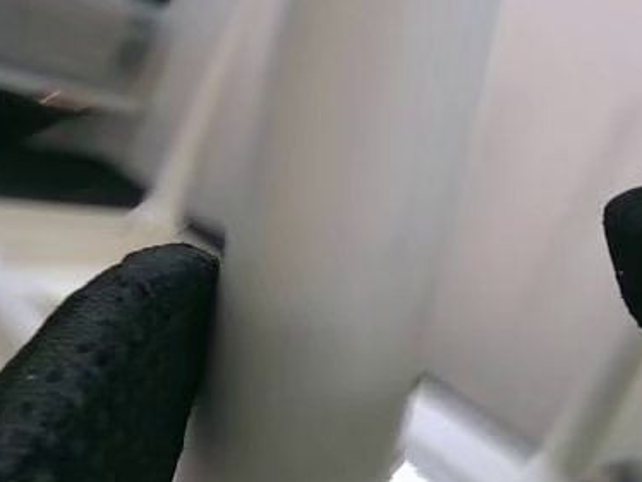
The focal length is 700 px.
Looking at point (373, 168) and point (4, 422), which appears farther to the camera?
point (373, 168)

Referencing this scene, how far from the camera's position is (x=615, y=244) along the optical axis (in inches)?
3.72

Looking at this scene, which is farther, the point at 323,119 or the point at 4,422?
the point at 323,119

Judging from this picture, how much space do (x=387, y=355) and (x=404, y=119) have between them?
0.031 meters

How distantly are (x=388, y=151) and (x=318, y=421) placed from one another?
0.117 ft

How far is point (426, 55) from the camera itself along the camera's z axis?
0.085 m

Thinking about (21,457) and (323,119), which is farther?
(323,119)

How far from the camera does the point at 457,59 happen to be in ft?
0.288

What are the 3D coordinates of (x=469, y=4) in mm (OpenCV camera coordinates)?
(19, -30, 86)

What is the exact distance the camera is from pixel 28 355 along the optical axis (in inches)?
2.74

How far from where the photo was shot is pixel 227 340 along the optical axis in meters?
0.094

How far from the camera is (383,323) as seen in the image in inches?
3.59

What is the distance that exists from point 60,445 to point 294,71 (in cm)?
5.1

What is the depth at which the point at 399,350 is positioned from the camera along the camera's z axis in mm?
94

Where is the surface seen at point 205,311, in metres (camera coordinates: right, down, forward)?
(-0.015, 0.009, 0.095)

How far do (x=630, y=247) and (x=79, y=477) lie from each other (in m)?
0.069

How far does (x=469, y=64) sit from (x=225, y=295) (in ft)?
0.146

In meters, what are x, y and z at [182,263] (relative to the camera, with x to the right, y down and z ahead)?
(-0.018, 0.003, 0.093)

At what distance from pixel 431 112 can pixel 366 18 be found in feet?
0.047

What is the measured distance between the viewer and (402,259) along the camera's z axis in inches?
3.56

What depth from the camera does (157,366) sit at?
0.078 meters
